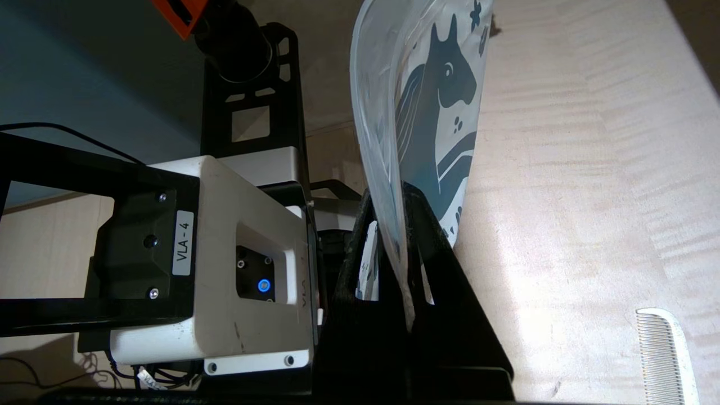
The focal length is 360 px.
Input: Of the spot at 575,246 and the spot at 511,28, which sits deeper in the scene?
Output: the spot at 511,28
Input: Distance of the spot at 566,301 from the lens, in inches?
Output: 10.1 inches
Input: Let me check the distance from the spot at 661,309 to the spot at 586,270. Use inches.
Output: 1.9 inches
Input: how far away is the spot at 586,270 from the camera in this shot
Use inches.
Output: 10.2 inches
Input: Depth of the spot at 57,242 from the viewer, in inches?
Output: 54.9 inches
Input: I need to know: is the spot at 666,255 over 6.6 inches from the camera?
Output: yes
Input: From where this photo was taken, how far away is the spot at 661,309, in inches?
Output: 9.5 inches
